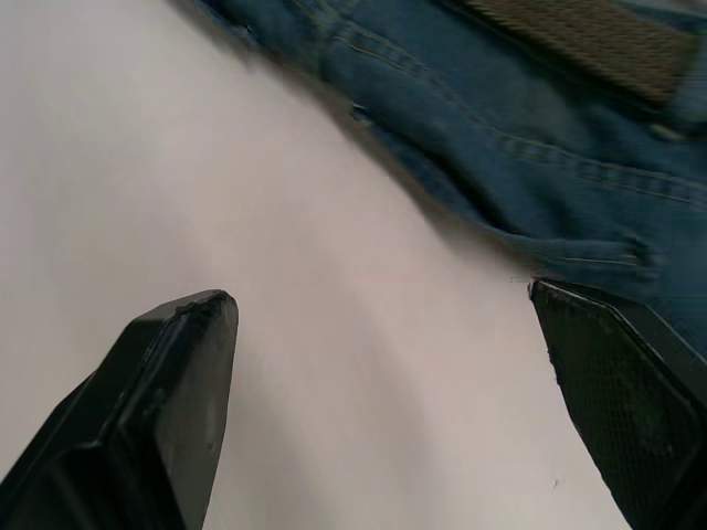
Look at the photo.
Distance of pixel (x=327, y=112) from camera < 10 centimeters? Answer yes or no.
no
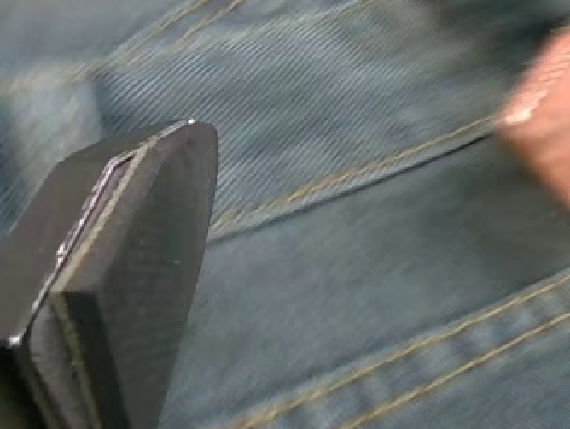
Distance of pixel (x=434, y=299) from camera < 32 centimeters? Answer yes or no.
yes
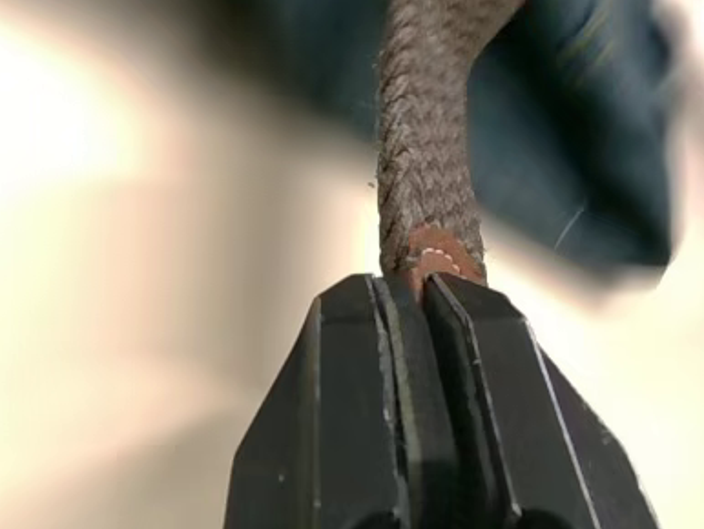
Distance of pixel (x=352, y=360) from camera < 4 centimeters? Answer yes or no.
no
